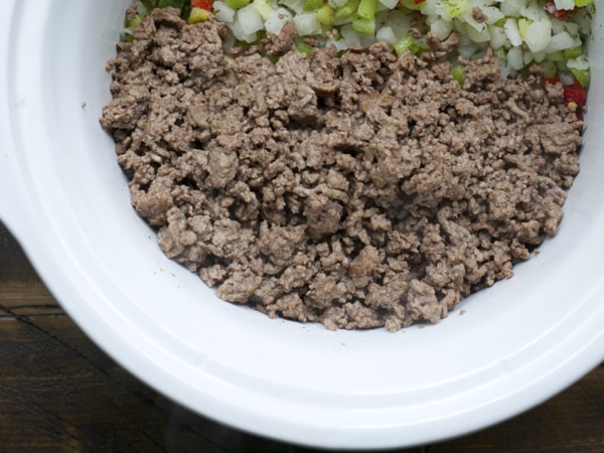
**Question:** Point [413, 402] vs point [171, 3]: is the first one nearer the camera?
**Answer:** Yes.

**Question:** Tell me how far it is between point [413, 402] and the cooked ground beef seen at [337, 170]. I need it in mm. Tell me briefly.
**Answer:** roughly 86 millimetres

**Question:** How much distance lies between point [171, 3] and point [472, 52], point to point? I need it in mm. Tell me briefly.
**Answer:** Straight line: 119 millimetres.

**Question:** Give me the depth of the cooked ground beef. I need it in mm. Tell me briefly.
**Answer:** 414 millimetres from the camera.

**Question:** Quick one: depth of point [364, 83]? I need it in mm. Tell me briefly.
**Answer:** Roughly 427 millimetres from the viewpoint.

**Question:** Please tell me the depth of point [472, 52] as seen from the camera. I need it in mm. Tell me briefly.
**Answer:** It's roughly 442 millimetres from the lens.

